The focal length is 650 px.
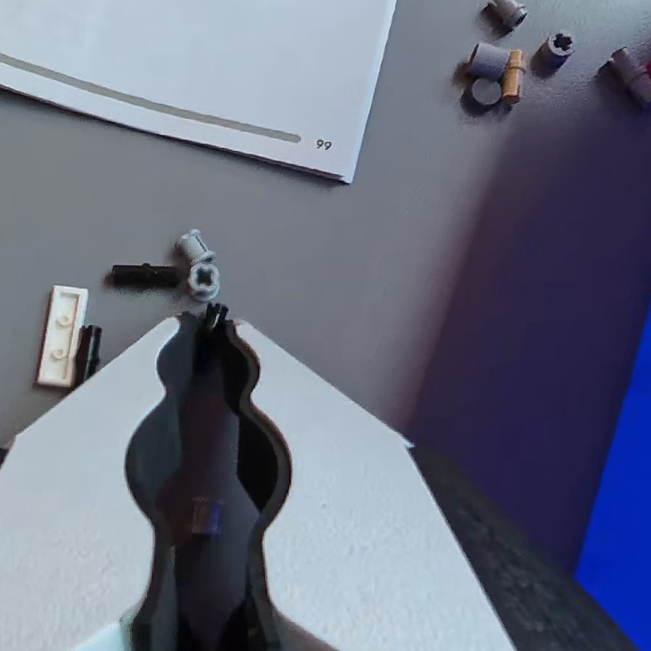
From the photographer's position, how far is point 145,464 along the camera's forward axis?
0.302 feet

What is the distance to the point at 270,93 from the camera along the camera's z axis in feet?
0.562

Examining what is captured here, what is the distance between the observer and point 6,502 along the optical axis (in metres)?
0.078

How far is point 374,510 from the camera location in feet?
0.278

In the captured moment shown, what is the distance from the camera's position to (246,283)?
0.524 feet

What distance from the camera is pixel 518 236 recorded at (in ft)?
0.580

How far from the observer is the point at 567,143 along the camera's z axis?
0.610ft

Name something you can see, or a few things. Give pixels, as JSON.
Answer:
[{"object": "small black pin", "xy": [215, 317]}]

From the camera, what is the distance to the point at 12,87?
0.156 m
